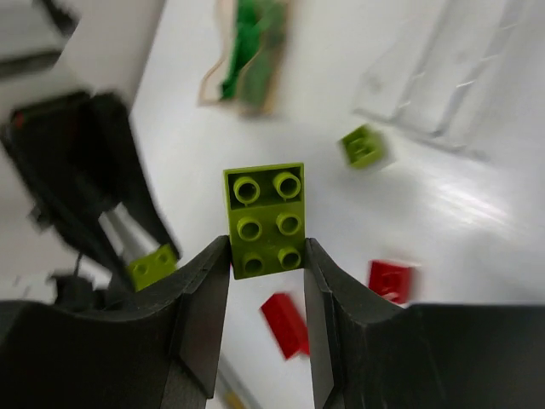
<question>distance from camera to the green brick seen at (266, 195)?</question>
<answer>14 centimeters</answer>
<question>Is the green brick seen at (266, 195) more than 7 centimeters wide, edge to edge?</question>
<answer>no</answer>
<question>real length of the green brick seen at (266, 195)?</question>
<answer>5 centimeters</answer>
